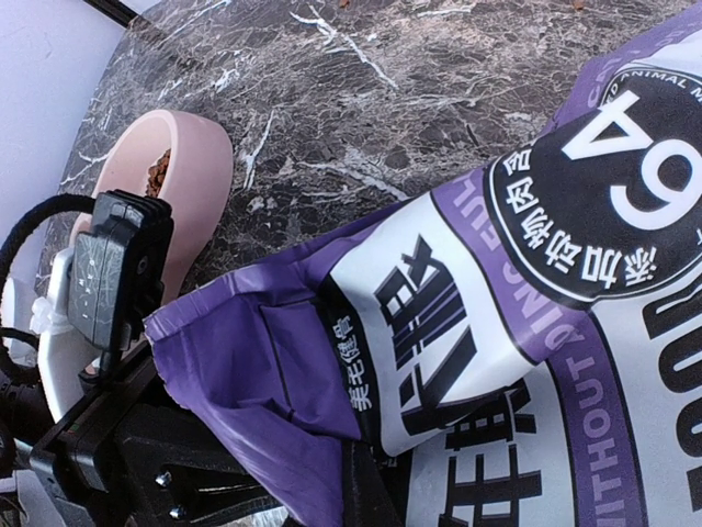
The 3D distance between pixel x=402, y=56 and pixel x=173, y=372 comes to 10 in.
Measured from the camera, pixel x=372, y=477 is 3 in away.
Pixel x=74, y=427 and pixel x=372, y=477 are 4 in apart.
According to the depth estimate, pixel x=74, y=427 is 4 in from the camera.
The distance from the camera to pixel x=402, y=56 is 10 in.
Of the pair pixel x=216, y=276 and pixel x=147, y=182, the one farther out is pixel x=147, y=182.
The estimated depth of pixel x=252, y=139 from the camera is 11 in.
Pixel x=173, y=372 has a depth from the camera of 3 in.
